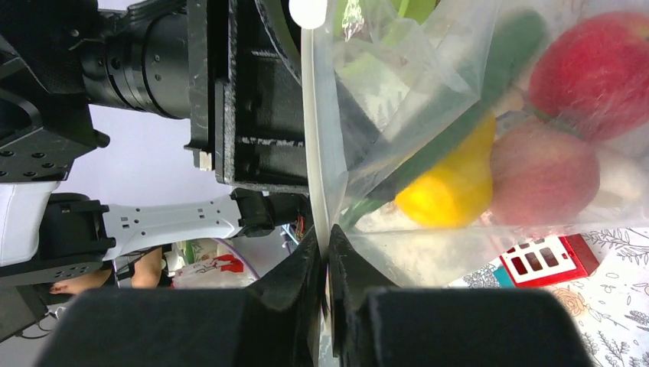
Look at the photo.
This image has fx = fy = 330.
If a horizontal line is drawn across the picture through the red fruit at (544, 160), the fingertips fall below it.
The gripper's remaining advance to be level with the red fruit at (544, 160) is 10 cm.
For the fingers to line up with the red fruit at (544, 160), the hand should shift 17 cm right.
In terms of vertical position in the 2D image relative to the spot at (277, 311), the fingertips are further up.
